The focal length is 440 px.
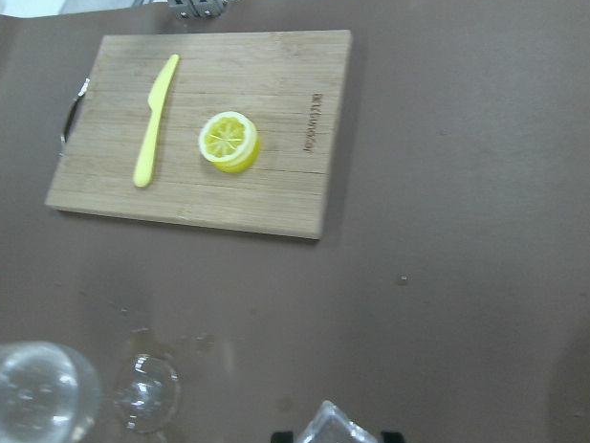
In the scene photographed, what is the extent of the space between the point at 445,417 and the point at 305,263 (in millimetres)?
178

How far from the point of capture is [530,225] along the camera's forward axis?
39.0 cm

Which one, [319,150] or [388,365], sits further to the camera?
[319,150]

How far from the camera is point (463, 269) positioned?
0.393m

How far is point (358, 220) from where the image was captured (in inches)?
17.00

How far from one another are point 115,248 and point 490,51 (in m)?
0.453

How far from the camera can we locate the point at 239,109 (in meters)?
0.489

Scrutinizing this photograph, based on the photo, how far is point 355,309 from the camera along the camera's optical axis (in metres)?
0.406

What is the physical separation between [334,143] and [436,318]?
195mm

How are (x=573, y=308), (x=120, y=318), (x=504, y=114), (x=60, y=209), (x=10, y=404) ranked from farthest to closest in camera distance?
1. (x=60, y=209)
2. (x=120, y=318)
3. (x=504, y=114)
4. (x=573, y=308)
5. (x=10, y=404)

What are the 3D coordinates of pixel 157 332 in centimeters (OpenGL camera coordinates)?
(-13.9, -11.2, -44.9)

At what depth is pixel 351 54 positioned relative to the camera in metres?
0.494

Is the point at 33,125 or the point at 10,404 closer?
the point at 10,404

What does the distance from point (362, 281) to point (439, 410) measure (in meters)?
0.124

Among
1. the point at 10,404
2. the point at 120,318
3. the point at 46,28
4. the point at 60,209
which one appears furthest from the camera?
the point at 46,28

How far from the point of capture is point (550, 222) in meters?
0.387

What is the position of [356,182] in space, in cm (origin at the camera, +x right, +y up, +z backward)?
(6.2, 4.0, -44.5)

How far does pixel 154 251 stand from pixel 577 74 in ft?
1.519

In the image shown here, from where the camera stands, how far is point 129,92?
53.9cm

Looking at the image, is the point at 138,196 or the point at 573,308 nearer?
the point at 573,308

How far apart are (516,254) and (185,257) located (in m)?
0.321

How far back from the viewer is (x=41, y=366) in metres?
0.288

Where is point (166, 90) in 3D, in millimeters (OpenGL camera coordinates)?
(-151, 154, -520)
